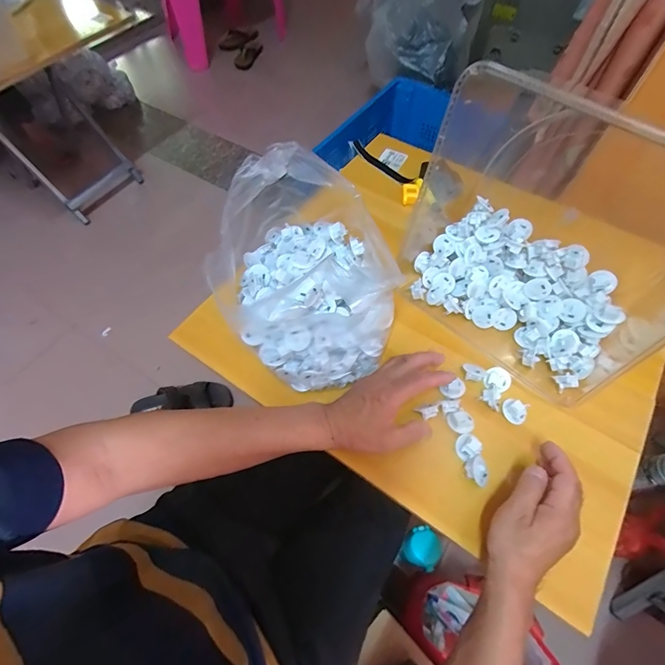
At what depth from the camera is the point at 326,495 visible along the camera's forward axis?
0.51m

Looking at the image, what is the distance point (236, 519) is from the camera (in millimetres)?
484

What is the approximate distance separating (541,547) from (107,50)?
2.44 m

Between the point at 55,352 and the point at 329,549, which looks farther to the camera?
the point at 55,352

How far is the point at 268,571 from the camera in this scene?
448 millimetres

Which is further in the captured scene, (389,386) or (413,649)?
(413,649)

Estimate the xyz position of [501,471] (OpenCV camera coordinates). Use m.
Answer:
(0.203, 0.167, 0.442)

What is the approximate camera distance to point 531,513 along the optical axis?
1.186 feet

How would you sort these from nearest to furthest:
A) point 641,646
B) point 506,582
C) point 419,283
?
point 506,582, point 419,283, point 641,646

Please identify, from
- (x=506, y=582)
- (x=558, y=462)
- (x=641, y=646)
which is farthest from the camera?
(x=641, y=646)

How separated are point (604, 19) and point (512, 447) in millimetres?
761

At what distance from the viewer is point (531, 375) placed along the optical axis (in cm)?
50.5

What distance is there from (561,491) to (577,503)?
0.02 meters

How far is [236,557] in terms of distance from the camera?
0.46 m

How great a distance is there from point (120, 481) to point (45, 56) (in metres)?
1.10

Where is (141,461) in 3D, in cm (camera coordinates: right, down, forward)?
(-18.3, 12.4, 35.3)

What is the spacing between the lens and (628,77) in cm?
63.1

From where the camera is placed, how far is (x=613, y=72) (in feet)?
2.11

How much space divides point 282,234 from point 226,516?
393mm

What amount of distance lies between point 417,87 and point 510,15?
0.72 m

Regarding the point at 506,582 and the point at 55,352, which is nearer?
the point at 506,582

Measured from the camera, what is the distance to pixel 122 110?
65.23 inches

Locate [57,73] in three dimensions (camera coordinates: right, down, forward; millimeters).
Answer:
(-1032, -973, 1385)
